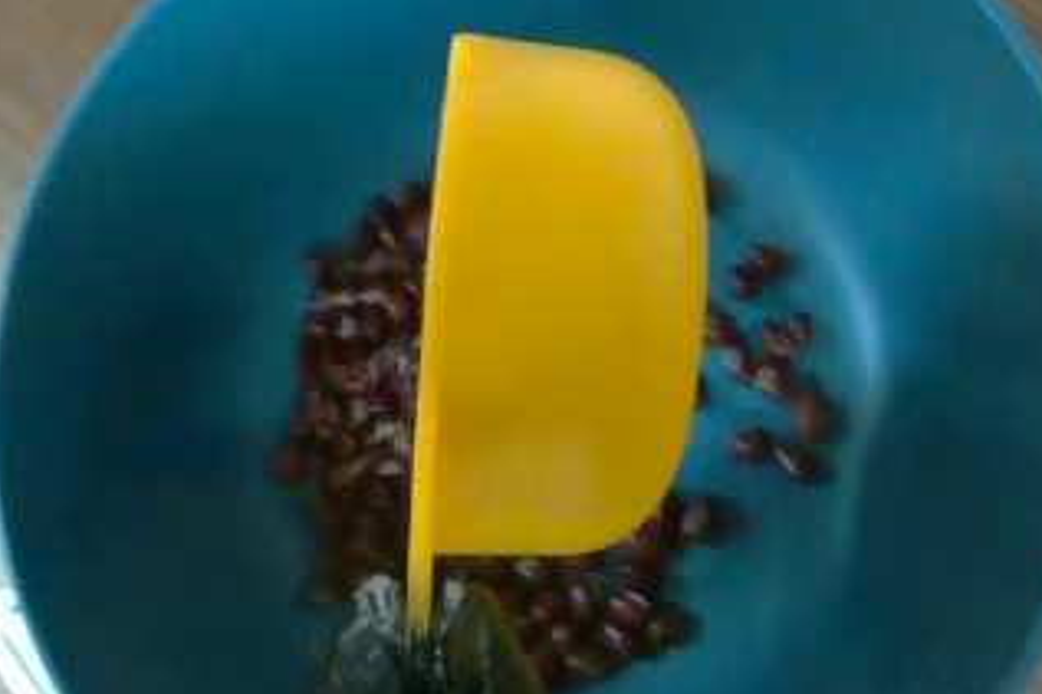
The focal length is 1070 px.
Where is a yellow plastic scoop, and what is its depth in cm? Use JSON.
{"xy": [560, 360], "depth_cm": 10.0}
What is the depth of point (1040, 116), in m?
0.137
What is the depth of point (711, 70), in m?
0.200
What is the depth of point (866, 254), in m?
0.188
